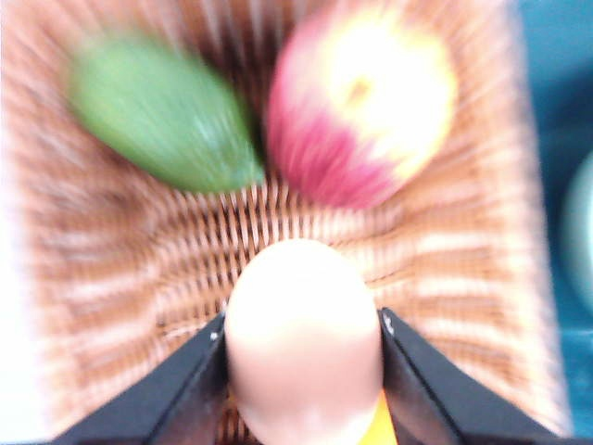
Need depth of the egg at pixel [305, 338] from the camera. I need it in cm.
About 9.4 centimeters.

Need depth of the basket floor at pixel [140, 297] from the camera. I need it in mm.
About 202 millimeters.

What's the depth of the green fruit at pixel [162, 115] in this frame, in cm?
About 16.6 centimeters.

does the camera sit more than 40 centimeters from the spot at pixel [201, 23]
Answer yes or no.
No.

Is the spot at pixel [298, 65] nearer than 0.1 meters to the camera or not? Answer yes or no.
No.

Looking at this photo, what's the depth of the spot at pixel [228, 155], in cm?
About 17.9 centimeters.

